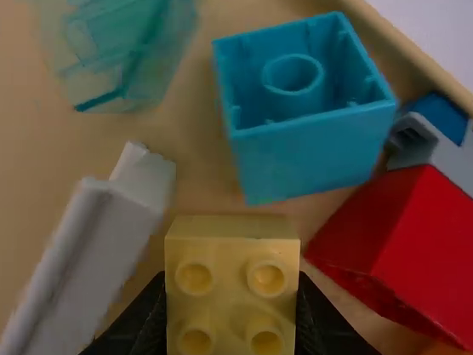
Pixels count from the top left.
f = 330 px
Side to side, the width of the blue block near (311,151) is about 3.3 cm.
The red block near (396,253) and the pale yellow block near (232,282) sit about 3.7 cm from each other.
